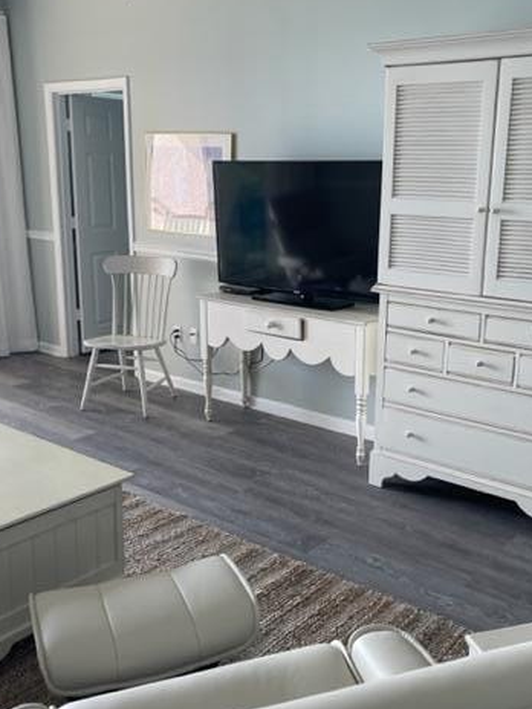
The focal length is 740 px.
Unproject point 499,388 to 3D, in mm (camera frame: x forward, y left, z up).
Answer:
(3111, -984, -145)

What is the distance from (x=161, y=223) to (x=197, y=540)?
2.60 meters

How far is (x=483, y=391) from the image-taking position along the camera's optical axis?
3.16 m

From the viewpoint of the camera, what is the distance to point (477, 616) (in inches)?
101

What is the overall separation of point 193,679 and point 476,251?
2.10 meters

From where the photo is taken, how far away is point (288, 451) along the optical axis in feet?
13.4

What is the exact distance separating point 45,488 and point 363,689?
174 centimetres

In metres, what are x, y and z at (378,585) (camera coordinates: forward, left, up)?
(2.77, -0.42, -0.86)

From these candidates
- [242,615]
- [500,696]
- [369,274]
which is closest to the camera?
[500,696]

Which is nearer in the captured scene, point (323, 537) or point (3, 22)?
point (323, 537)

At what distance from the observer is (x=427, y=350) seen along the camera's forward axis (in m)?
3.28

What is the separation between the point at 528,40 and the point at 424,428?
1659 millimetres

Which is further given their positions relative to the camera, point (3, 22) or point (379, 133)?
point (3, 22)

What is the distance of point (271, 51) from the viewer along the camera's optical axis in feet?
13.8

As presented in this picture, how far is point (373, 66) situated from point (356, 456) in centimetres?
202

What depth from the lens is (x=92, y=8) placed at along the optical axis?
512cm

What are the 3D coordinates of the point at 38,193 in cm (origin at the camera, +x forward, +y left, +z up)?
(593, 179, 127)

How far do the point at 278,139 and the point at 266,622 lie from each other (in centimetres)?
277

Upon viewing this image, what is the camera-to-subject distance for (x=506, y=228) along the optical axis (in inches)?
116

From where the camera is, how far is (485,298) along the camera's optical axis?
3.06m

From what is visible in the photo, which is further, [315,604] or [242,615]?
[315,604]

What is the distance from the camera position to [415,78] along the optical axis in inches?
121

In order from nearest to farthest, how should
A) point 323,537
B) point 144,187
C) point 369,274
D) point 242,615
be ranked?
point 242,615
point 323,537
point 369,274
point 144,187
